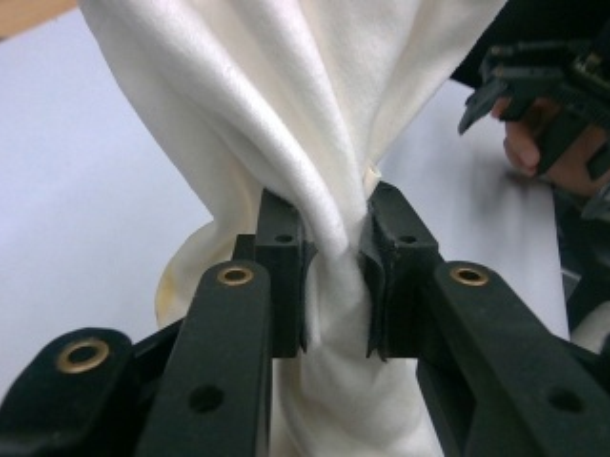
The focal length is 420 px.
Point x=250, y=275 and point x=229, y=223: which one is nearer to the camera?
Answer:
Pretty sure it's point x=250, y=275.
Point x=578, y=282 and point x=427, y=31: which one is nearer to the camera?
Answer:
Pretty sure it's point x=427, y=31.
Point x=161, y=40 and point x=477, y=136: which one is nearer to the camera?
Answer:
Pretty sure it's point x=161, y=40.
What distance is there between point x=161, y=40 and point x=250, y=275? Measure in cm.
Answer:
It's about 5.0 cm.
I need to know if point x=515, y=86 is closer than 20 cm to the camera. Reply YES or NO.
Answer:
NO
